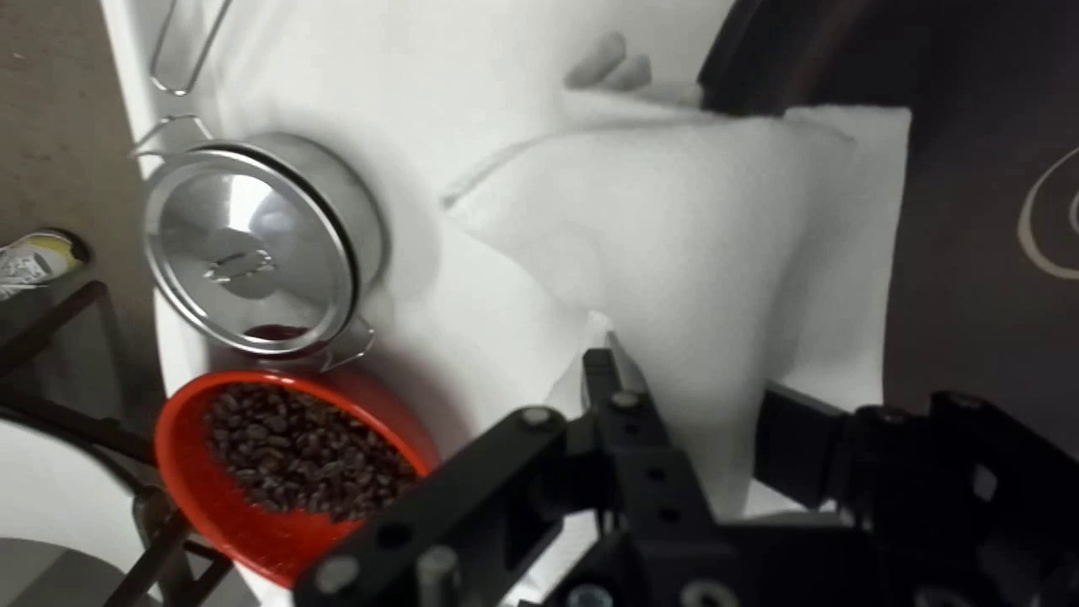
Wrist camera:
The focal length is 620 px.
The span of the pot at (264, 230) from edge to edge is 103 millimeters.
In terms of distance to the camera, between the towel and the pot at (264, 230) the larger belongs to the pot.
